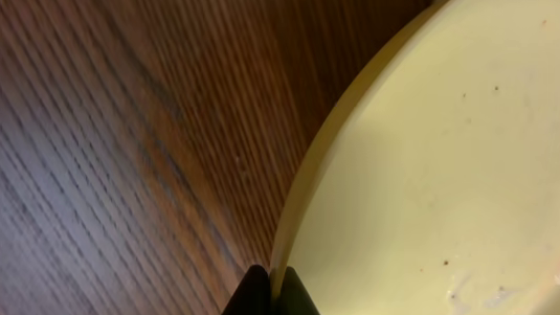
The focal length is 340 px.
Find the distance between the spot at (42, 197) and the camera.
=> 15.8 cm.
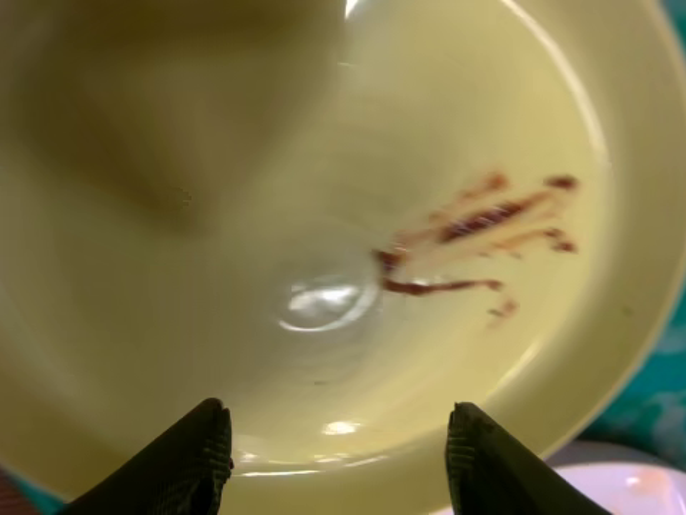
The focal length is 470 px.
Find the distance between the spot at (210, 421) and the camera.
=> 8.3 cm.
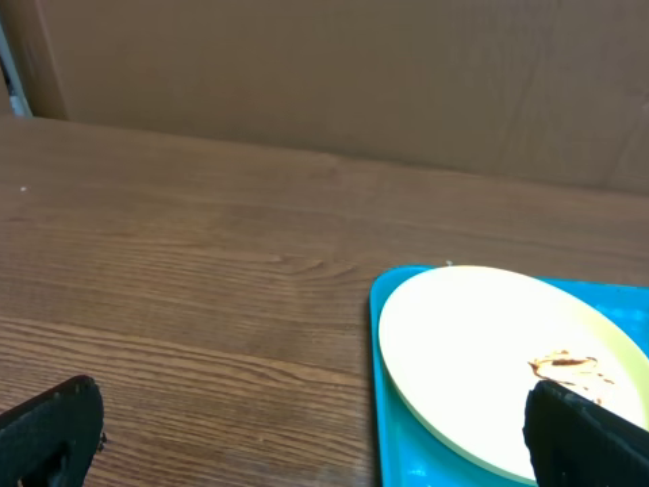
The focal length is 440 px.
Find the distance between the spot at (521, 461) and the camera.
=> 25.1 cm.
